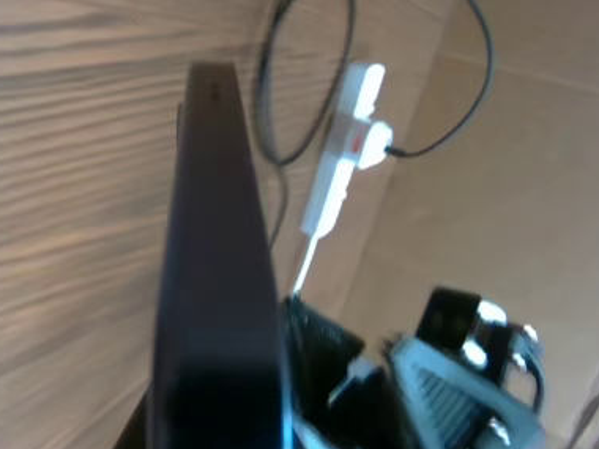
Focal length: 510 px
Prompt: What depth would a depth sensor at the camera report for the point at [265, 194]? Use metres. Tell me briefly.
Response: Estimated at 0.499 m.

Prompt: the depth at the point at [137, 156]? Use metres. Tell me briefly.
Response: 0.302 m, roughly.

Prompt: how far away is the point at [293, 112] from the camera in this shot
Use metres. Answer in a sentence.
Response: The camera is 0.480 m from the point at [293, 112].

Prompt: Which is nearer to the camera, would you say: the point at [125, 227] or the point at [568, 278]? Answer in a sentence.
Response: The point at [125, 227] sits closer.

